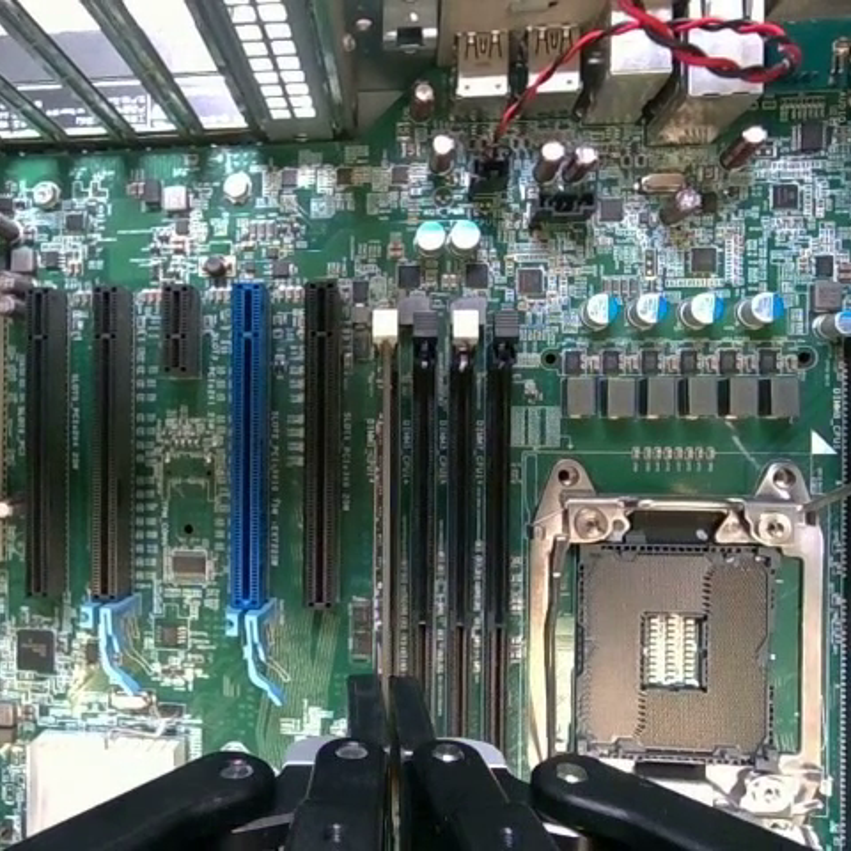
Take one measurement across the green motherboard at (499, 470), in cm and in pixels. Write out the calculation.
Actual span ≈ 23.7 cm
Opposite edges: (3, 473), (842, 469)
Apparent span = sqrt((842 - 3)^2 + (473 - 469)^2) = 839 px
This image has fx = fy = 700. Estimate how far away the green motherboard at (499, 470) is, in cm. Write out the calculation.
Depth = focal length * actual span / apparent span = 700 * 23.7 / 839 = 19.8 cm
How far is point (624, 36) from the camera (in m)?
0.164
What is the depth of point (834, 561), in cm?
18.5
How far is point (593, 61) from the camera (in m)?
0.174
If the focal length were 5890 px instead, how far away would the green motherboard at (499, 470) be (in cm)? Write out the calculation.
Depth = focal length * actual span / apparent span = 5890 * 23.7 / 839 = 166.4 cm
